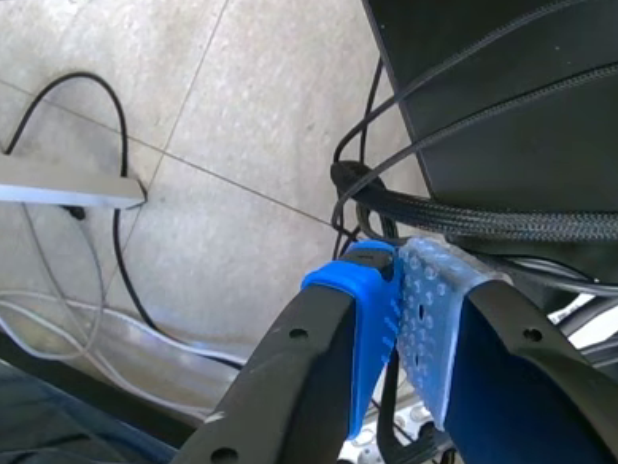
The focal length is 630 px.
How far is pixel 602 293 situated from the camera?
0.292m

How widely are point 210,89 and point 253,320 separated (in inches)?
12.92

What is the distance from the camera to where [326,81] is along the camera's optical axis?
2.817ft

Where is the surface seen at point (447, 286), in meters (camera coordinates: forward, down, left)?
(0.102, 0.009, -0.023)

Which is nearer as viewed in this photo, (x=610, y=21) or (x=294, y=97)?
(x=610, y=21)

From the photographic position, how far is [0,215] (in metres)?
0.935

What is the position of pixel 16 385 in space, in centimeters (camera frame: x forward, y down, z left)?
(78.5, 18.9, 35.9)

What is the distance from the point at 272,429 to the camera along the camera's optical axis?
0.069 metres

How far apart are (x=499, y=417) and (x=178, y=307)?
2.774 ft

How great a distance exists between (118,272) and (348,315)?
86.2cm

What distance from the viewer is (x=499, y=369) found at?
0.087 metres

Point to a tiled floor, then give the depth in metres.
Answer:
(202, 88), 0.885 metres

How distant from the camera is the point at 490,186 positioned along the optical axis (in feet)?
1.071

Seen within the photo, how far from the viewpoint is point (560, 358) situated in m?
0.079

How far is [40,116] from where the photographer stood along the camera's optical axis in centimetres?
92.7

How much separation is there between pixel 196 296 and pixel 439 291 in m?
0.818

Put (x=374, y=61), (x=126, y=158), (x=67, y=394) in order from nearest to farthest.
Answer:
1. (x=67, y=394)
2. (x=374, y=61)
3. (x=126, y=158)

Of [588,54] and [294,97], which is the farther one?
[294,97]
